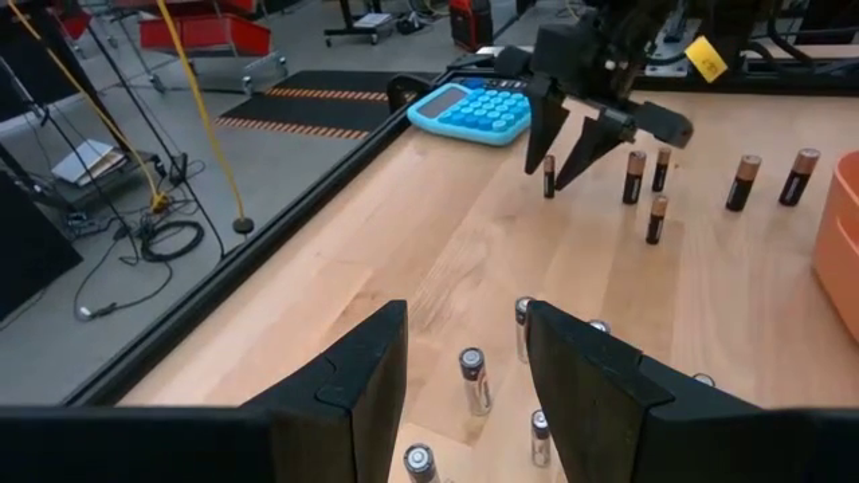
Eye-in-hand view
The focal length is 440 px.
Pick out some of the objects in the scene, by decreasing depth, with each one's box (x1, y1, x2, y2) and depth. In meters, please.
red plastic bin: [140, 15, 271, 56], 3.351 m
black floor mat: [217, 71, 397, 138], 3.071 m
blue calculator: [407, 82, 530, 146], 0.531 m
silver battery: [459, 347, 491, 416], 0.242 m
silver battery: [530, 409, 552, 467], 0.227 m

